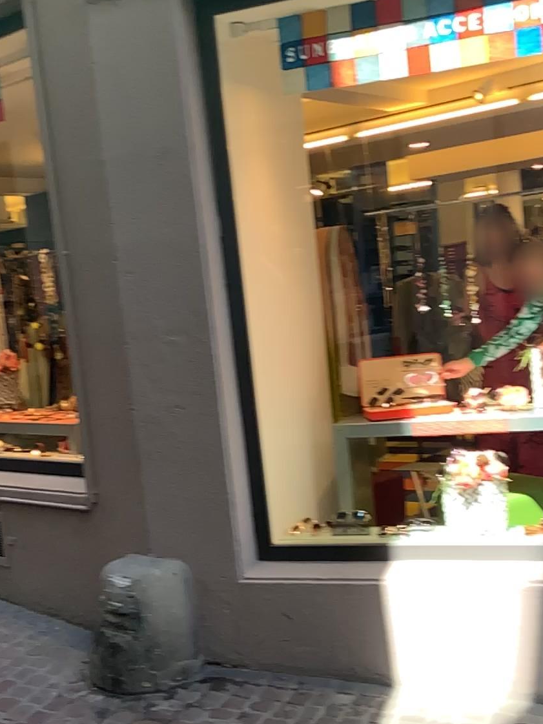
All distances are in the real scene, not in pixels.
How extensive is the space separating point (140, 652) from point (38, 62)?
2.38 m

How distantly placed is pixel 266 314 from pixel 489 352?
1.03 metres

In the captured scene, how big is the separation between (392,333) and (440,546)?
1.30 meters

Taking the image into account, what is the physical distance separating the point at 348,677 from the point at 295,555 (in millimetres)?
496

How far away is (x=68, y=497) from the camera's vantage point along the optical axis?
450 centimetres

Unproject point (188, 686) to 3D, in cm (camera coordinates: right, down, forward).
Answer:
(-31, 123, 391)

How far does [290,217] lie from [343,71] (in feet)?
2.90

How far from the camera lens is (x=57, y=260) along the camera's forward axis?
437 cm

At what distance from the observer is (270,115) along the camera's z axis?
4471 millimetres

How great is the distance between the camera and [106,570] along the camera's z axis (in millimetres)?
4042

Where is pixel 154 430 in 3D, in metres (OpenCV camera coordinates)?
(-0.46, 0.27, 4.07)

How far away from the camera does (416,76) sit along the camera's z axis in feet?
12.2

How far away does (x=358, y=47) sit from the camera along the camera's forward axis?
376 centimetres

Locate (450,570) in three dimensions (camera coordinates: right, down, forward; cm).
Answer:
(65, 76, 376)

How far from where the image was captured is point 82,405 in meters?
4.35

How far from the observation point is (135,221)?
13.1 ft

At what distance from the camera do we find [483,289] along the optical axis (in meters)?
4.54
